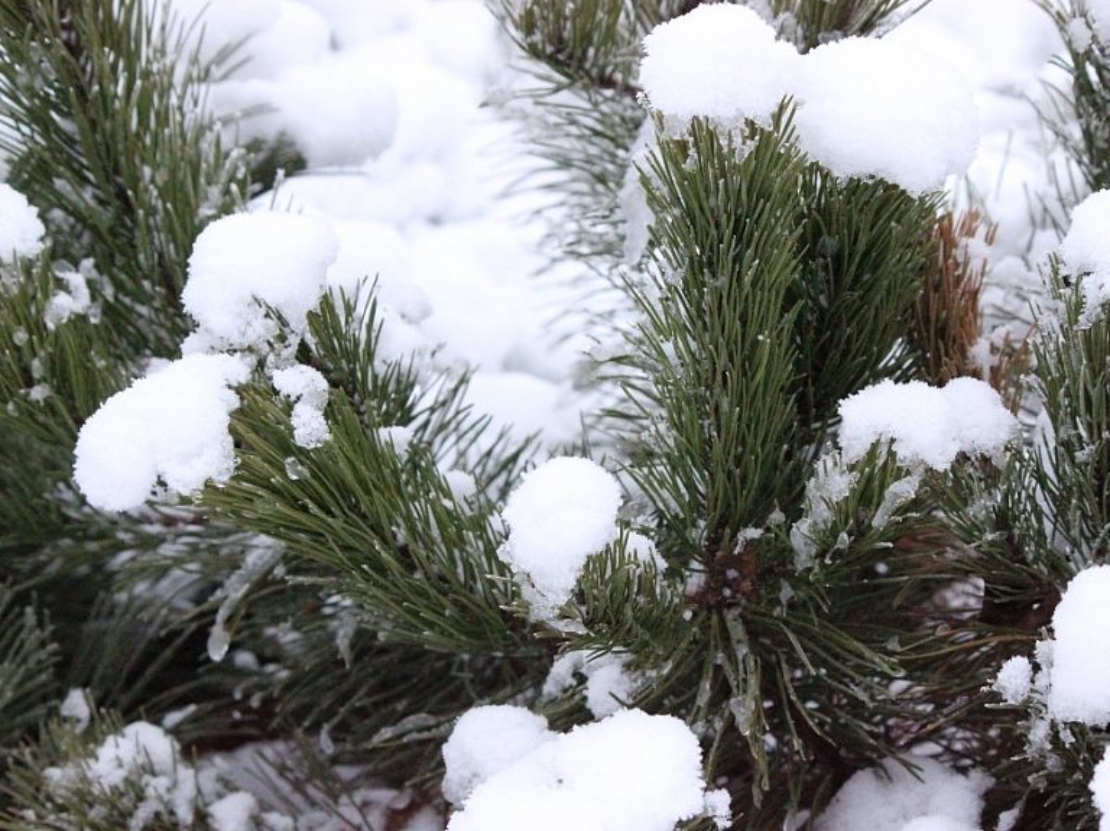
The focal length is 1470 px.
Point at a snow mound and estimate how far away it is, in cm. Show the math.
Location: (886, 113)
Edge pixels: (799, 81), (976, 148)
Apparent size = sqrt((976 - 799)**2 + (148 - 81)**2) = 189 px
Real size ~ 6.6 cm
Depth = focal length * real size / apparent size = 1470 * 6.6 / 189 = 51.3 cm
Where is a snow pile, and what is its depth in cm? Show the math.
Location: (161, 434)
Edge pixels: (81, 492), (247, 369)
Apparent size = sqrt((247 - 81)**2 + (492 - 369)**2) = 207 px
Real size ~ 7.1 cm
Depth = focal length * real size / apparent size = 1470 * 7.1 / 207 = 50.4 cm
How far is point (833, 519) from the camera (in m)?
0.530
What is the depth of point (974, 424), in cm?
54.8
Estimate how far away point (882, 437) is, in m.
0.519
